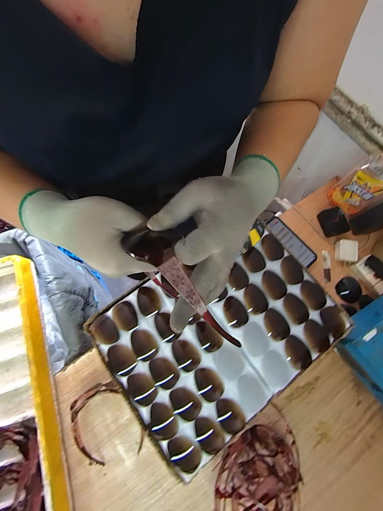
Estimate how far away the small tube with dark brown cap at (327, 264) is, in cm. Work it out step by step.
Edges: (325, 250), (328, 282)
Real span ≈ 8.7 cm
Span in pixels = sqrt((328 - 325)^2 + (282 - 250)^2) = 32 px
Focal length ≈ 200 px
Distance = focal length * real span / span in pixels = 200 * 8.7 / 32 = 54.4 cm
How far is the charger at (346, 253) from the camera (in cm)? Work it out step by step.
Edges: (346, 239), (346, 264)
Real span ≈ 6.9 cm
Span in pixels = 264 - 239 = 25 px
Distance = focal length * real span / span in pixels = 200 * 6.9 / 25 = 55.2 cm
